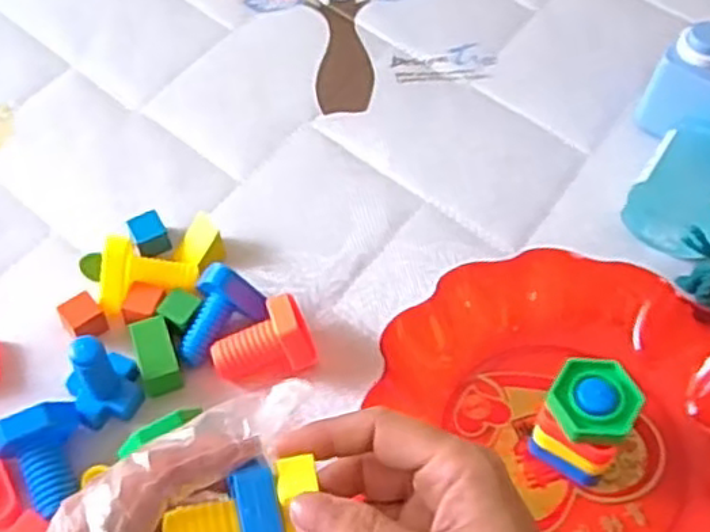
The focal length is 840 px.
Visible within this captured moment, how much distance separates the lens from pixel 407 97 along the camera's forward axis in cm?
59.9

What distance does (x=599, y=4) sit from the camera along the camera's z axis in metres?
0.66

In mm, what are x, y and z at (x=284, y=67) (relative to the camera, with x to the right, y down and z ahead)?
(-52, -145, 611)

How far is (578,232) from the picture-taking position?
0.53 meters

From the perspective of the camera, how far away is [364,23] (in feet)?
2.10

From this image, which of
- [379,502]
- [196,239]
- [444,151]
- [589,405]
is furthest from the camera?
[444,151]

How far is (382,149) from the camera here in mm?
569

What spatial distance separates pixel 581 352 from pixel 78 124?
36.6 centimetres

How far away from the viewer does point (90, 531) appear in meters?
0.26

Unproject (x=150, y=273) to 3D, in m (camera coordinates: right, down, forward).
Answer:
(-0.122, 0.004, 0.496)

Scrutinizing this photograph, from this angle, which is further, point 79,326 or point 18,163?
point 18,163

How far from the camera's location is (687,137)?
0.54 metres

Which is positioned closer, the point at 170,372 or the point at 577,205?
the point at 170,372

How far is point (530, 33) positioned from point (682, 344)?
282 mm

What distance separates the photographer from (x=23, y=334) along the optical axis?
48.9 cm

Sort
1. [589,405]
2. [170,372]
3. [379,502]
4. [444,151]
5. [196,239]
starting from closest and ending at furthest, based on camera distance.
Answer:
[379,502], [589,405], [170,372], [196,239], [444,151]

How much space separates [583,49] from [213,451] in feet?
1.55

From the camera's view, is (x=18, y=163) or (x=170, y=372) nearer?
(x=170, y=372)

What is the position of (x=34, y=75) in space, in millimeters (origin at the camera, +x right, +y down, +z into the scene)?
(-231, -137, 599)

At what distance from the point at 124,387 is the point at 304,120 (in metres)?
0.23

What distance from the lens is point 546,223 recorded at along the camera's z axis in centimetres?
53.8

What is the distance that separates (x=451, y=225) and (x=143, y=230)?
192 millimetres

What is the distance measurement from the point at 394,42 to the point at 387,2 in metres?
0.04
